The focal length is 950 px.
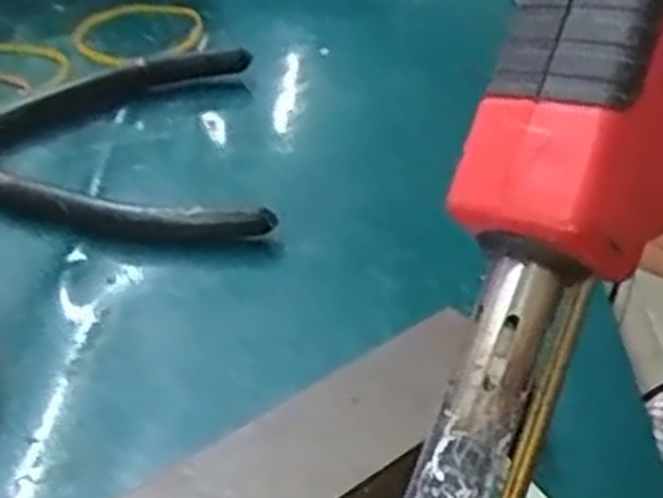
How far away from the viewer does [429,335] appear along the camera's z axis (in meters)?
0.25

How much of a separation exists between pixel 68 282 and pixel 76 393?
0.05 metres

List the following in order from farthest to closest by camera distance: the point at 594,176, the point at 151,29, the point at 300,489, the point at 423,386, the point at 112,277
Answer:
the point at 151,29, the point at 112,277, the point at 423,386, the point at 300,489, the point at 594,176

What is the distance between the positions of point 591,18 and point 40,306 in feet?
0.62

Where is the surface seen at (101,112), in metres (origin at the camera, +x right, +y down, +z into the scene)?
(-0.084, -0.050, 0.355)

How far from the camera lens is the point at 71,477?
0.23 metres

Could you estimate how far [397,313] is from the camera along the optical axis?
0.930 feet

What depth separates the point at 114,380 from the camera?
25.8 centimetres

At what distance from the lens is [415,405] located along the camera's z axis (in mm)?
224

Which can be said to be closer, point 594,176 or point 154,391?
point 594,176

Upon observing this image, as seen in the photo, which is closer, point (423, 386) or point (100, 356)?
point (423, 386)

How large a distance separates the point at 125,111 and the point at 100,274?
3.54 inches

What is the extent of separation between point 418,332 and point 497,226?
100mm

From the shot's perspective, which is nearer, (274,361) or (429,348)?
(429,348)

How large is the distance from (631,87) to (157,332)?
0.548 feet

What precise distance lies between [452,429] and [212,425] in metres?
0.12

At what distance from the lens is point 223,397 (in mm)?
259

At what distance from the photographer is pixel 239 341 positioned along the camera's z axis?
0.27 m

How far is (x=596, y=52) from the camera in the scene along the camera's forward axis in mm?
146

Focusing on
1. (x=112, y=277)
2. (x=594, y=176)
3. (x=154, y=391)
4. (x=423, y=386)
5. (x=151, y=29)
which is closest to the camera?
(x=594, y=176)

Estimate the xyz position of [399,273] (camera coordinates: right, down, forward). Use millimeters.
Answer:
(21, 7, 293)

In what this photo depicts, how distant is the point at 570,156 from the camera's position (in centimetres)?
14.4

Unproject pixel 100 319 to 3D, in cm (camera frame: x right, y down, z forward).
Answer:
(-6.5, 2.0, 27.4)
